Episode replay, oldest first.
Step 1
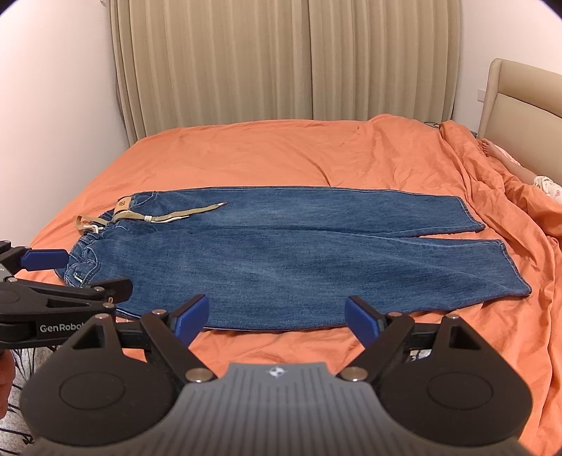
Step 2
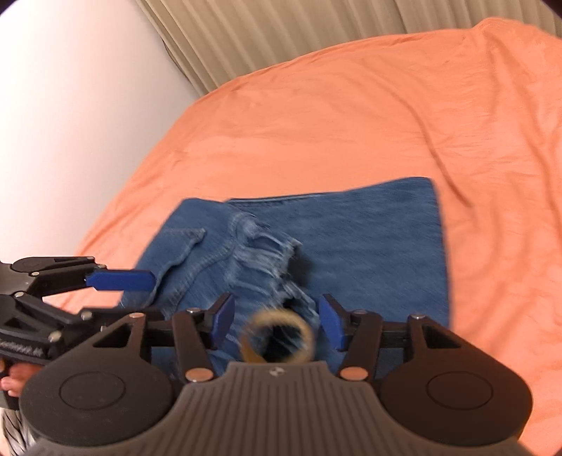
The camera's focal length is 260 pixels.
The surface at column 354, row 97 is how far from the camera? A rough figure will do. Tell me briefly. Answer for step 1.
Roughly 152 cm from the viewpoint.

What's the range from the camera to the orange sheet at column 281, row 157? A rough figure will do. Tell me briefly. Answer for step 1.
Its depth is about 81 cm.

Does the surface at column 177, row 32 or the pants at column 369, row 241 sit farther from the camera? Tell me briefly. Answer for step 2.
It would be the surface at column 177, row 32.

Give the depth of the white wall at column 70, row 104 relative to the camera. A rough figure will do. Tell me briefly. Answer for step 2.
83 cm, roughly.

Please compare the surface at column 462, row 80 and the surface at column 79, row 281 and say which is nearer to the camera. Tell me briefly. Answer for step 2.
The surface at column 79, row 281 is closest.

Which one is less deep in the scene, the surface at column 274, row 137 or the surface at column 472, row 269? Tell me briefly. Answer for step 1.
The surface at column 472, row 269, I think.

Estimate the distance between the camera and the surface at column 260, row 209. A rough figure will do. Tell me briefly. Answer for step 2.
The depth is 35 cm.

